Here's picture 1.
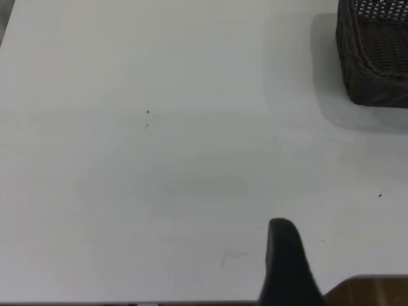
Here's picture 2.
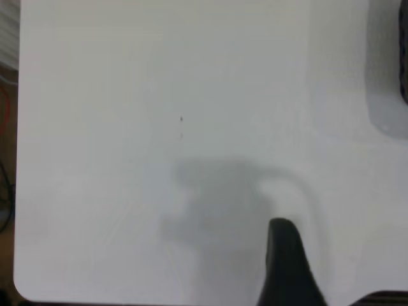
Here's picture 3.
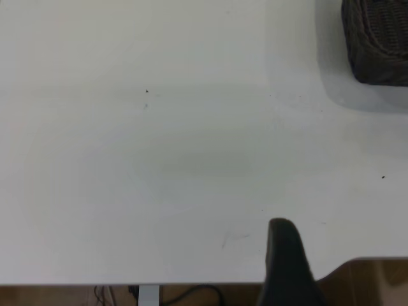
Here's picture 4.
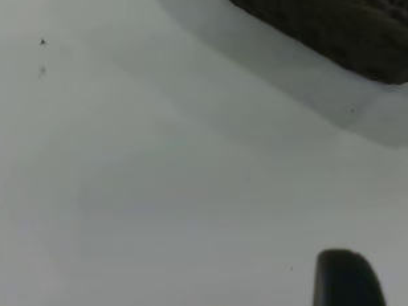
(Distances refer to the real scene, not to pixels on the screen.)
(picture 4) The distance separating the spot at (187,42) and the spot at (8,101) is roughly 5 in.
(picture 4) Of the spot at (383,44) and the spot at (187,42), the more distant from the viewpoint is the spot at (187,42).
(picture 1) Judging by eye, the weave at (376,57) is 21 in from the camera.
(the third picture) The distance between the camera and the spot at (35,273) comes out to 16 in.
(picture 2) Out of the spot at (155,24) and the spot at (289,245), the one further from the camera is the spot at (155,24).
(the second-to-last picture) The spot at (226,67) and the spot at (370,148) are 8 in apart.
